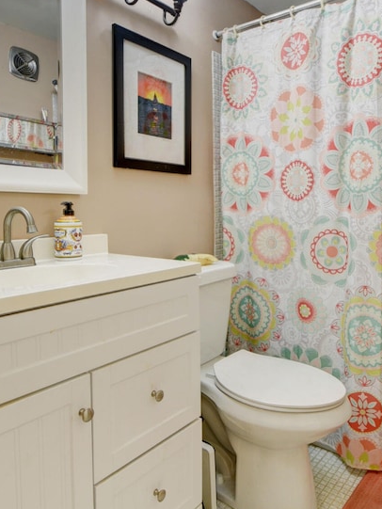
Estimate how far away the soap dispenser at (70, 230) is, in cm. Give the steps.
Opposite edges: (68, 201), (68, 258)
Physical span ≈ 18.8 cm
Span in pixels = 258 − 201 = 57 px
Focal length ≈ 400 px
Distance = focal length × physical span / span in pixels = 400 × 18.8 / 57 = 131.9 cm
